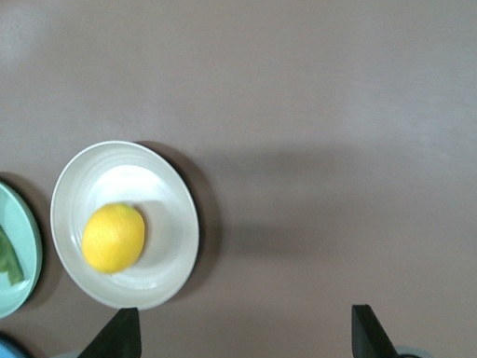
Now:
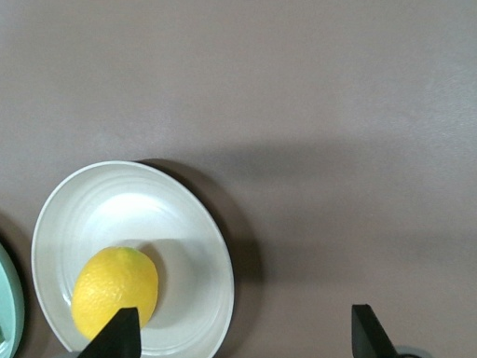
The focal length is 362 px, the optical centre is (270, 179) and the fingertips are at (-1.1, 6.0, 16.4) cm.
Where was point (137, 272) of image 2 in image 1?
[130, 220]
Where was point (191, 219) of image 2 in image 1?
[171, 187]
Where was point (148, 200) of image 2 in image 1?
[139, 171]
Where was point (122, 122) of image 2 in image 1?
[121, 113]
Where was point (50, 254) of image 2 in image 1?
[64, 211]
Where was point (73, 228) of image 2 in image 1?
[82, 192]
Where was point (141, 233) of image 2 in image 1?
[133, 195]
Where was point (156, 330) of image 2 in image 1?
[142, 269]
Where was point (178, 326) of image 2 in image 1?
[157, 266]
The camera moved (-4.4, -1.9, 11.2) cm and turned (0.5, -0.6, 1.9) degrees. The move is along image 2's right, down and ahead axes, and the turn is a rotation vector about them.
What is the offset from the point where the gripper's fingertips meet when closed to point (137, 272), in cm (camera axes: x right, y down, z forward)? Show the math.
Match in image 1: (130, 220)
Lens distortion: small
With the camera's turn undone = (130, 220) rotated by (-0.5, 0.6, -1.9) degrees = (136, 228)
Shift in y = 228 - 272 = -44 px
Pixels from centre = 228 - 179 = 49 px
Depth = (focal length × move down - pixels from centre × move ahead) / shift = (362 × (-1.9) - 49 × 11.2) / (-44) = (-687.8 - 548.8) / (-44) = -1236.6 / (-44) = 28.1 cm
Right of the camera = (x - centre x) × depth / focal length = (137 - 270) × 28.1 / 362 = -10.3 cm
Down from the camera = (y - centre y) × depth / focal length = (272 - 179) × 28.1 / 362 = 7.2 cm
Offset = (right, down, depth) - fingertips = (-10.3, 7.2, 28.1) - (-1.1, 6.0, 16.4) = (-9.2, 1.2, 11.7) cm
Between the fingers? no
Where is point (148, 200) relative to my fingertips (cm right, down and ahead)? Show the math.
Match in image 1: (139, 171)
Lens distortion: small
With the camera's turn undone = (139, 171) rotated by (-0.5, 0.6, -1.9) degrees = (143, 178)
Shift in y = 178 - 200 = -22 px
Pixels from centre = 178 - 179 = -1 px
Depth = (focal length × move down - pixels from centre × move ahead) / shift = (362 × (-1.9) - (-1) × 11.2) / (-22) = (-687.8 - (-11.2)) / (-22) = -676.6 / (-22) = 30.8 cm
Right of the camera = (x - centre x) × depth / focal length = (148 - 270) × 30.8 / 362 = -10.4 cm
Down from the camera = (y - centre y) × depth / focal length = (200 - 179) × 30.8 / 362 = 1.8 cm
Offset = (right, down, depth) - fingertips = (-10.4, 1.8, 30.8) - (-1.1, 6.0, 16.4) = (-9.3, -4.2, 14.4) cm
Between the fingers? no
